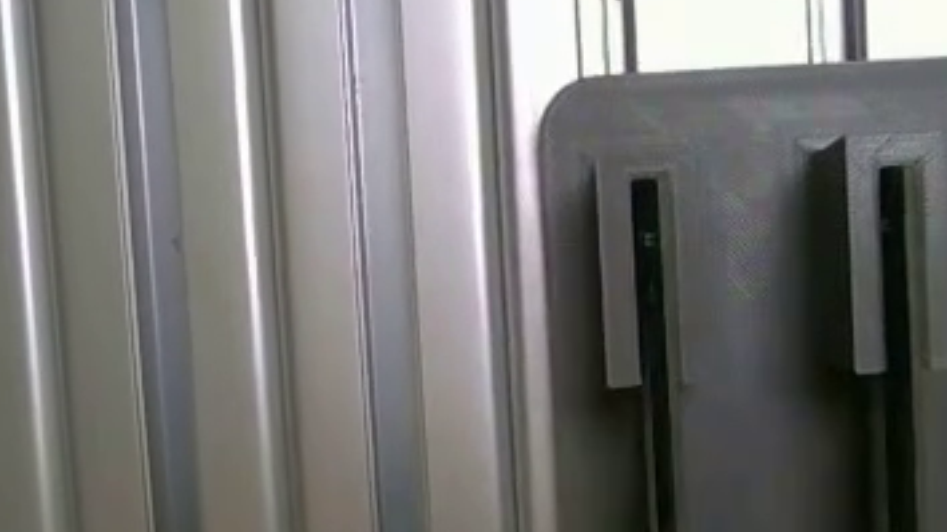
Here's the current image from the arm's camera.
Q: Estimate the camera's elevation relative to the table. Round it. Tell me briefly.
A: The camera is at 7 inches.
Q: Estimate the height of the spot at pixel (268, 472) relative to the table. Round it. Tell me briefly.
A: It's 0 inches up.
